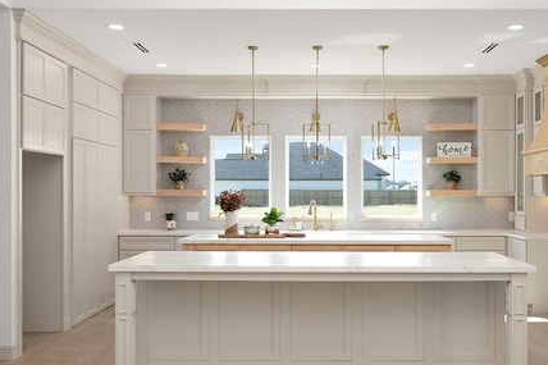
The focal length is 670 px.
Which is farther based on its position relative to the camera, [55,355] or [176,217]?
[176,217]

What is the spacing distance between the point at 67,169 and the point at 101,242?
1.18 m

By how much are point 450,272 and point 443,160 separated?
4.45 metres

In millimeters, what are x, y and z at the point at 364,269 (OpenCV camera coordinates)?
(512, 494, 3741)

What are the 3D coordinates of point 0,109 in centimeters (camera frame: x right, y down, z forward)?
(-209, -55, 529)

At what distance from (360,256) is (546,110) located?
10.5ft

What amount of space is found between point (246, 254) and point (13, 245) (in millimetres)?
1922

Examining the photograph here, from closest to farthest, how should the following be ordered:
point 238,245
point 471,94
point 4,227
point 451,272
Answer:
point 451,272 → point 4,227 → point 238,245 → point 471,94

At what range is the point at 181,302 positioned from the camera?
429 centimetres

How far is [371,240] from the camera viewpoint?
6.31 m

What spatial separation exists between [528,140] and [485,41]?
183 cm

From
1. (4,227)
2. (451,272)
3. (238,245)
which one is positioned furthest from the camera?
(238,245)

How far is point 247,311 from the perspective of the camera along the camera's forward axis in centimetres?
427

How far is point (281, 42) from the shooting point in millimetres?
6286

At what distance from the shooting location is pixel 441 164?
27.2 ft

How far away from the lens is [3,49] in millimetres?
5328

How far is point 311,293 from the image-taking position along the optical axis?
13.9ft

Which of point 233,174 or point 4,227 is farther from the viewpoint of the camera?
point 233,174

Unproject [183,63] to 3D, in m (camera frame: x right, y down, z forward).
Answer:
(-0.97, -1.28, 7.33)

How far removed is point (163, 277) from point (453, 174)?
17.1 ft

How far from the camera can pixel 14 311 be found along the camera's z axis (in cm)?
524

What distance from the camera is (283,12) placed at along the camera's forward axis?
5.27 metres

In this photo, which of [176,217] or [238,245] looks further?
[176,217]
